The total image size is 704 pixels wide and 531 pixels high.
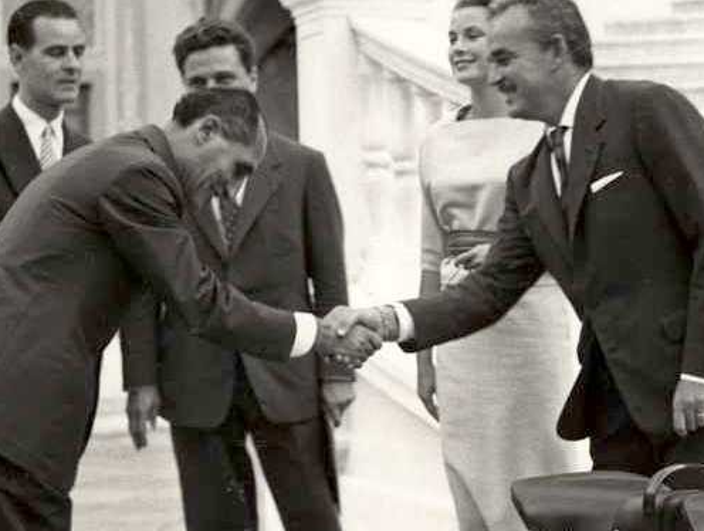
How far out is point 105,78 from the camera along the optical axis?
2087 centimetres

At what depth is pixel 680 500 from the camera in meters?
3.39

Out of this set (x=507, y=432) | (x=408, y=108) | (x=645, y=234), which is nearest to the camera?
(x=645, y=234)

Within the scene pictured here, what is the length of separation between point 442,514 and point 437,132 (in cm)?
208

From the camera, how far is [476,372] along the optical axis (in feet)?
17.1

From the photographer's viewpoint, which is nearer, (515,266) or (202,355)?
(515,266)

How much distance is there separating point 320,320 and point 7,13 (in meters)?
15.2

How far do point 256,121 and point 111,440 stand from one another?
26.8ft

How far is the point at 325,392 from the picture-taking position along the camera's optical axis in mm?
5739

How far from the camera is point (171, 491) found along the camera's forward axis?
10.2m

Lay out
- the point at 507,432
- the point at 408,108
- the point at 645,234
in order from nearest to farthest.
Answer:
1. the point at 645,234
2. the point at 507,432
3. the point at 408,108

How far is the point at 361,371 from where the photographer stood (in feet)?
24.5

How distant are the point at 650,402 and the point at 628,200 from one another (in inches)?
16.7

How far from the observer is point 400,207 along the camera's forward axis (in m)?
7.49

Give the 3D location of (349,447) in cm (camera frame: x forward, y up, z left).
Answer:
(780, -68, 1)

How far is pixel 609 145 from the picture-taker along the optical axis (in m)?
4.36

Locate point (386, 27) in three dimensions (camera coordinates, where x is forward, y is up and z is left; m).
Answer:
(7.50, 0.85, -0.13)

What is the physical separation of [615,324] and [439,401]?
3.51ft

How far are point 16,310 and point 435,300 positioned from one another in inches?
38.2

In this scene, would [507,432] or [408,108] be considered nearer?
[507,432]

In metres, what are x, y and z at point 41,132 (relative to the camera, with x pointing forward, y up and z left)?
(5.58, 0.35, 0.82)

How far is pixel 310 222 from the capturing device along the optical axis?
18.9 ft

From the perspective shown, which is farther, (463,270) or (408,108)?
(408,108)
